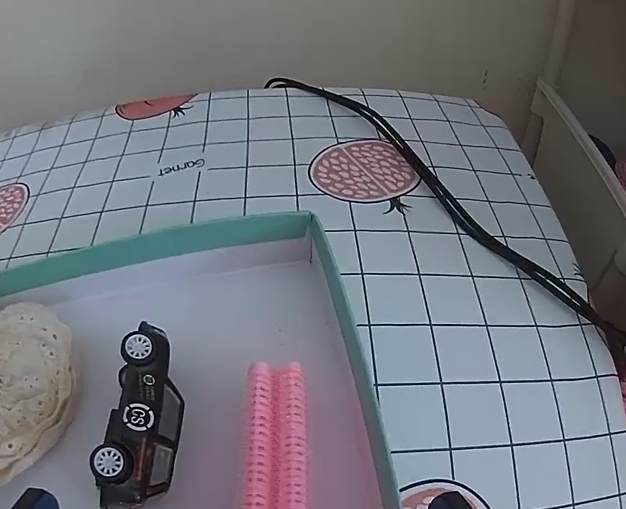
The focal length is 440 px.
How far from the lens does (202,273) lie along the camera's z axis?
205 millimetres

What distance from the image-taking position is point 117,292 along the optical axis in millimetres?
198

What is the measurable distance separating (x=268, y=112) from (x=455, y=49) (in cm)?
20.6

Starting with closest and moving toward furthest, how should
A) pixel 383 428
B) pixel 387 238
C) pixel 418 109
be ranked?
1. pixel 383 428
2. pixel 387 238
3. pixel 418 109

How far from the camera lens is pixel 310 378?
6.84 inches

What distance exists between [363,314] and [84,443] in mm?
134

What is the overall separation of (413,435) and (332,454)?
3.5 cm

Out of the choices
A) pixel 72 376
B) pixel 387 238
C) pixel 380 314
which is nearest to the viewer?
pixel 72 376

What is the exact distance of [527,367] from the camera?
0.604ft

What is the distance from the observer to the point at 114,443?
0.122 metres

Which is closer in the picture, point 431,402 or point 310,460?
point 310,460

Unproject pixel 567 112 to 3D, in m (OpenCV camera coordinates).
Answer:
(0.221, -0.134, 0.326)

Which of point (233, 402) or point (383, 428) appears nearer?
point (383, 428)

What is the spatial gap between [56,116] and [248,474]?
16.93 inches

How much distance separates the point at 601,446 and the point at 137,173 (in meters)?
0.301

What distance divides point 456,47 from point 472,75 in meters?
0.033

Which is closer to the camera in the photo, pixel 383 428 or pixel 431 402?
pixel 383 428

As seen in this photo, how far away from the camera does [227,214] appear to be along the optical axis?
0.789ft

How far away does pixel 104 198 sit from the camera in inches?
9.98

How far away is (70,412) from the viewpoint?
0.494 ft

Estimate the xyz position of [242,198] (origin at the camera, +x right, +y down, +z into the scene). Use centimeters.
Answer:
(-3.9, -3.2, 24.9)

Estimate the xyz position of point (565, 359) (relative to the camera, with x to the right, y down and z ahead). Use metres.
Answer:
(0.125, 0.042, 0.188)

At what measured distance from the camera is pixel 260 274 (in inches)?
8.17
